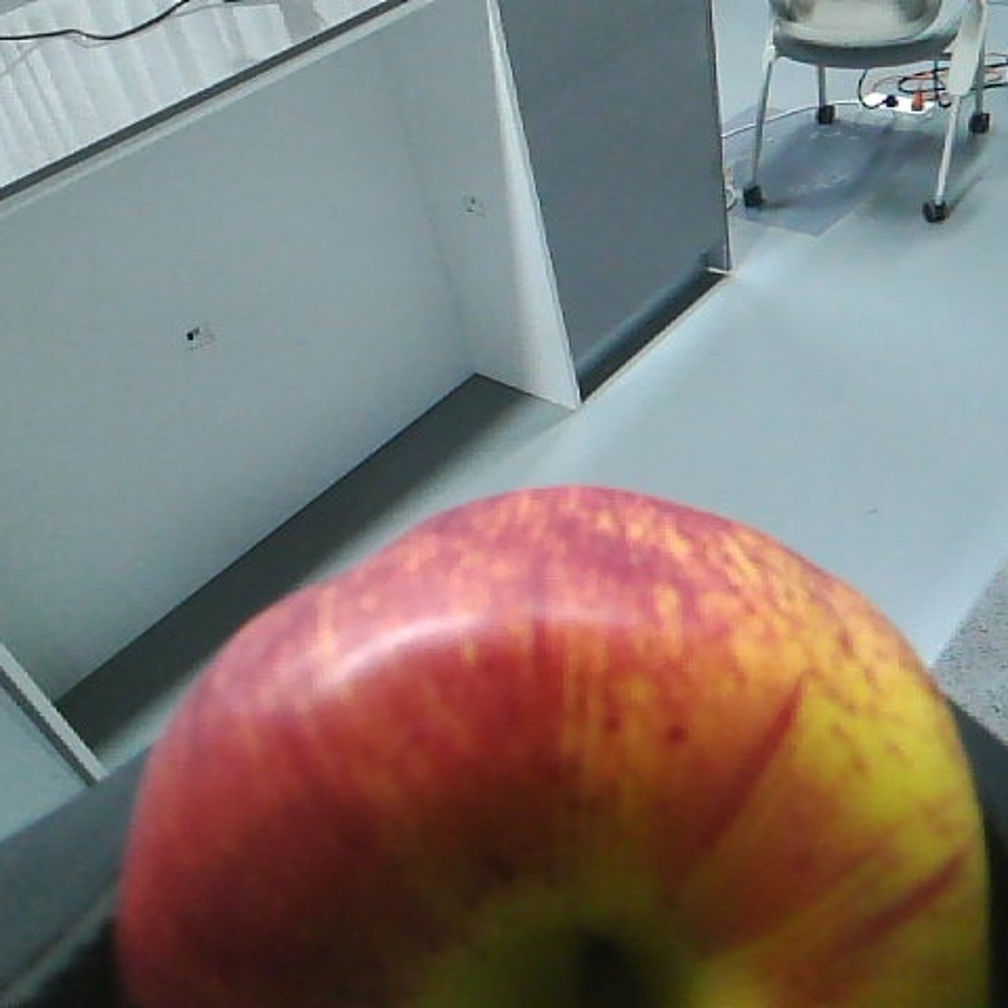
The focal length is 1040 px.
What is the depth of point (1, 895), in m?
0.073
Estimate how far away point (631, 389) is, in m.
2.289
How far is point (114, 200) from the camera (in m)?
1.619
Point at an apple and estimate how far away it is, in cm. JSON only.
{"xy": [584, 750], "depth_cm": 7.1}
